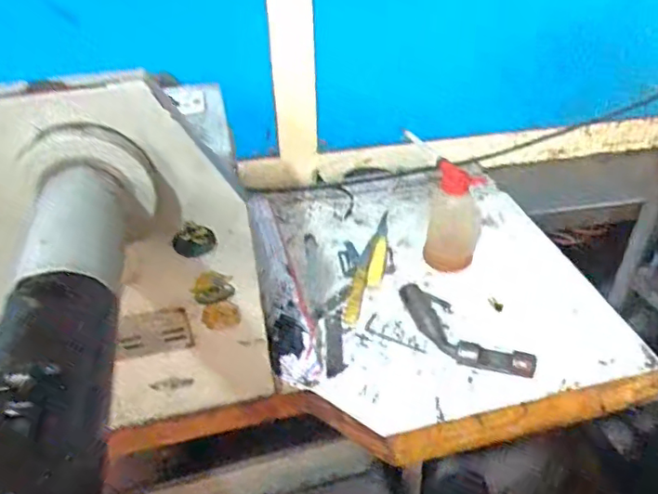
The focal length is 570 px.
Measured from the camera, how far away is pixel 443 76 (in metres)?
1.001

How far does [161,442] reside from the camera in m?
0.559

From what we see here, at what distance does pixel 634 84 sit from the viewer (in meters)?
1.002

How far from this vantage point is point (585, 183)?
92.5 cm

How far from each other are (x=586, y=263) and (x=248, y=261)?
0.690 meters

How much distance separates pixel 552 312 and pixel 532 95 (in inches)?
21.72

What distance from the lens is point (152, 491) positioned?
1.022 meters

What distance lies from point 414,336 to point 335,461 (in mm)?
698

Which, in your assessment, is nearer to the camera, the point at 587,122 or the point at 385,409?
the point at 385,409

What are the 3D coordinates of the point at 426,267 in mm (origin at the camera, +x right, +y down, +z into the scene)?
(117, 25, 685)

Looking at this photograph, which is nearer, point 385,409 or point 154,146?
point 154,146

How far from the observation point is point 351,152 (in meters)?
0.976

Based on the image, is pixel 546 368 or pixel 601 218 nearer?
pixel 546 368

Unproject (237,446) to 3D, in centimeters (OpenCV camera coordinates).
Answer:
(-17.5, 38.2, 109.1)

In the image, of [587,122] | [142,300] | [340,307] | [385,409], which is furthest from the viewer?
[587,122]

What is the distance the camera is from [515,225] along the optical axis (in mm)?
765

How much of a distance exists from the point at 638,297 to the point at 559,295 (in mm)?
85

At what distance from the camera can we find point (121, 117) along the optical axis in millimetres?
353

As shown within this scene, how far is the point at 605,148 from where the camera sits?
1033 millimetres

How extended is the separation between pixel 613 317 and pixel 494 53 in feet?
1.871

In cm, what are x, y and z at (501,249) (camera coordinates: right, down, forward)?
(21.9, 0.3, 72.2)

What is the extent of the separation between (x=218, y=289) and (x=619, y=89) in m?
0.877

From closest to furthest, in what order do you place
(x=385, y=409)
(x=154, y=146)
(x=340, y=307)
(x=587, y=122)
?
(x=154, y=146), (x=385, y=409), (x=340, y=307), (x=587, y=122)
